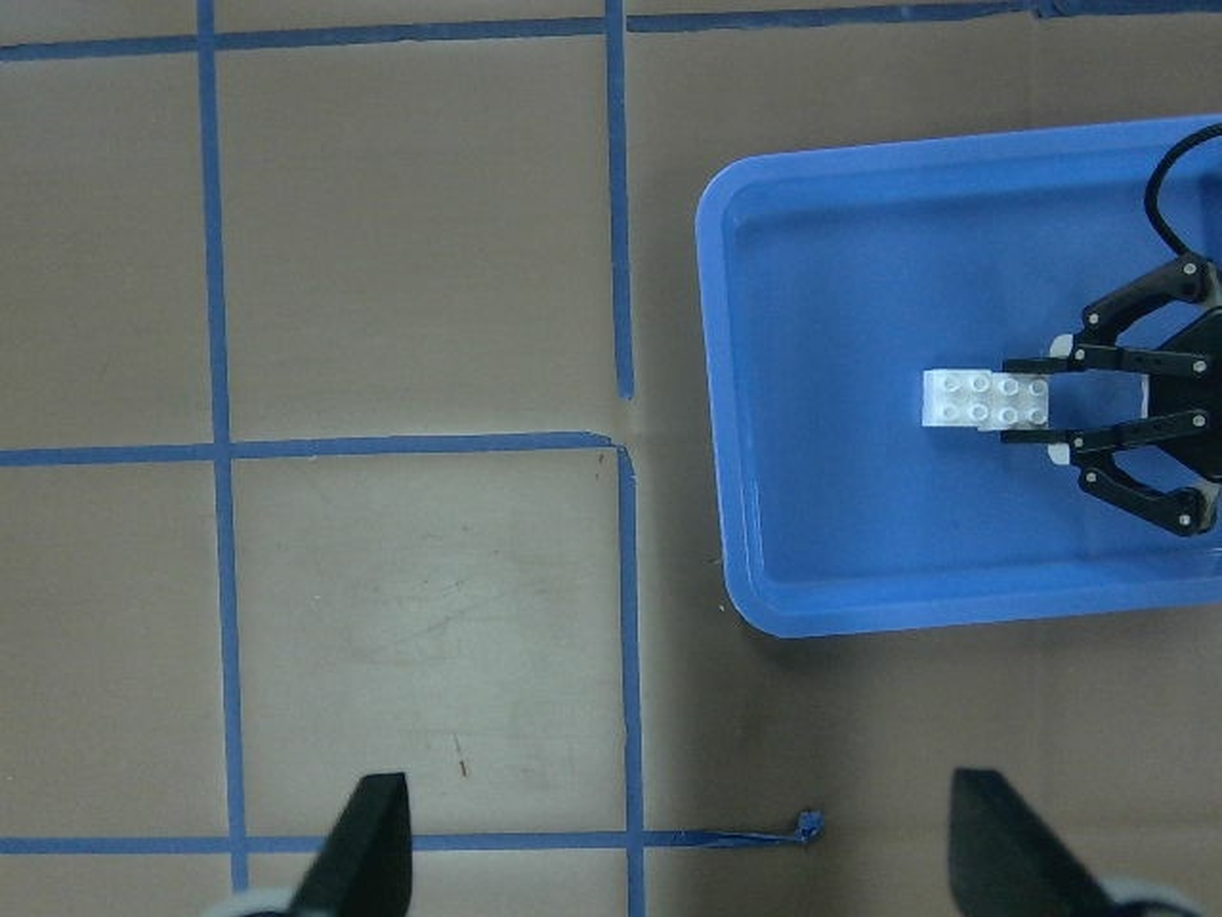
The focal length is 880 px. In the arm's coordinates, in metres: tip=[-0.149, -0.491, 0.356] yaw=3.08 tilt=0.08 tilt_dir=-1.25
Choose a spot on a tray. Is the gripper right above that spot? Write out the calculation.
Tray: pixel (919, 608)
Spot straight below the gripper: (656, 539)
Gap right in the picture ~ 0.144 m
Gap up in the picture ~ -0.035 m
Picture right, in the arm's axes = (cos(yaw), sin(yaw)) = (cos(3.08), sin(3.08)) = (-0.998, 0.062)
Picture up, in the arm's axes = (-sin(yaw), cos(yaw)) = (-0.062, -0.998)
Move = gap right * picture right + gap up * picture up = 0.144 * (-0.998, 0.062) + (-0.035) * (-0.062, -0.998) = (-0.142, 0.044) m
Goal = tip + move = (-0.149, -0.491) + (-0.142, 0.044) = (-0.291, -0.447) m
Length of the move = sqrt((-0.142)**2 + 0.044**2) = 0.149 m
Lined up (within 0.02 m)? 0.149 >= 0.02, so no
